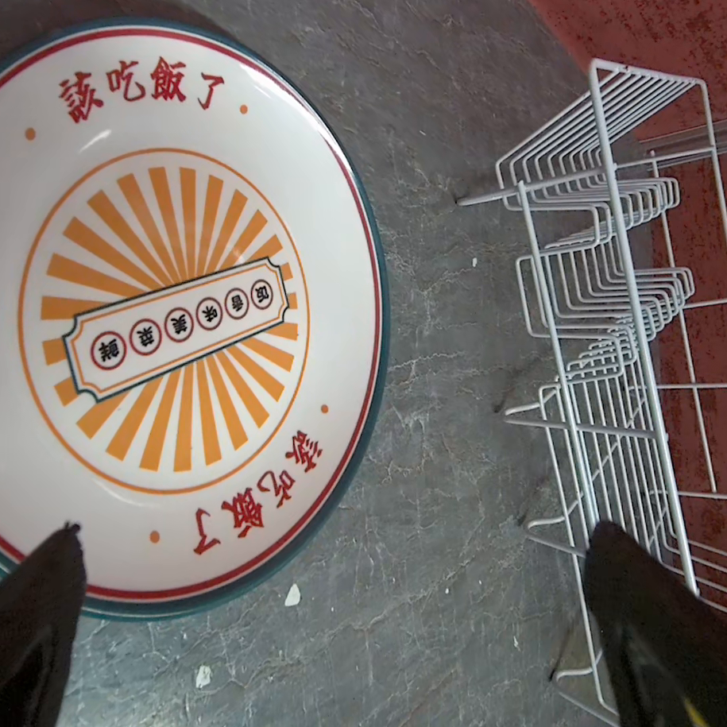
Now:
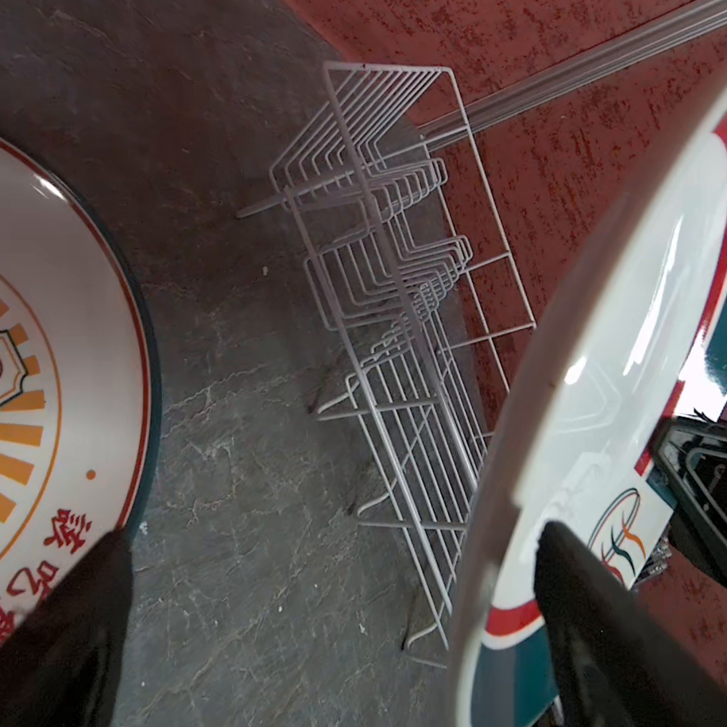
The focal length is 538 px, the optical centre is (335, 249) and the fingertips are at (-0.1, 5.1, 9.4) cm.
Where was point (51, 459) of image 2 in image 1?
[296, 385]
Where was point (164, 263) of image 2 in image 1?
[392, 235]
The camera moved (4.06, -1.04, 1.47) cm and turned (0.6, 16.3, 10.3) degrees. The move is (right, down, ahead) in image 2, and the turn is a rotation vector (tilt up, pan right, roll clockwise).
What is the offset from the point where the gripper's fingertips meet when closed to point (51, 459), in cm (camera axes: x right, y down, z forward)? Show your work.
Match in image 1: (296, 385)
Lens distortion: small
With the camera's turn undone = (296, 385) rotated by (-0.6, -16.3, -10.3) degrees = (163, 418)
Shift in x = 163 - 51 = 112 px
Pixels from centre = 163 - 335 = -172 px
Depth = (focal length * move right - pixels from centre * move ahead) / shift = (538 * 4.06 - (-172) * 1.47) / 112 = (2184.28 - (-252.84)) / 112 = 2437.12 / 112 = 21.8 cm
Right of the camera: about -11.6 cm
Down from the camera: about 7.9 cm
Offset = (right, down, depth) - fingertips = (-11.6, 7.9, 21.8) - (-0.1, 5.1, 9.4) = (-11.5, 2.8, 12.4) cm
If I closed now, would that point be between the fingertips? no
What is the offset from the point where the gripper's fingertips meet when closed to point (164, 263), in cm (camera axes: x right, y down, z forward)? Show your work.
Match in image 1: (392, 235)
Lens distortion: small
With the camera's turn undone = (392, 235) rotated by (-0.6, -16.3, -10.3) degrees = (236, 244)
Shift in x = 236 - 164 = 72 px
Pixels from centre = 236 - 335 = -99 px
Depth = (focal length * move right - pixels from centre * move ahead) / shift = (538 * 4.06 - (-99) * 1.47) / 72 = (2184.28 - (-145.53)) / 72 = 2329.81 / 72 = 32.4 cm
Right of the camera = (x - centre x) * depth / focal length = (164 - 335) * 32.4 / 538 = -10.3 cm
Down from the camera = (y - centre y) * depth / focal length = (263 - 249) * 32.4 / 538 = 0.8 cm
Offset = (right, down, depth) - fingertips = (-10.3, 0.8, 32.4) - (-0.1, 5.1, 9.4) = (-10.2, -4.3, 23.0) cm
If I closed now, would that point be between the fingertips? no
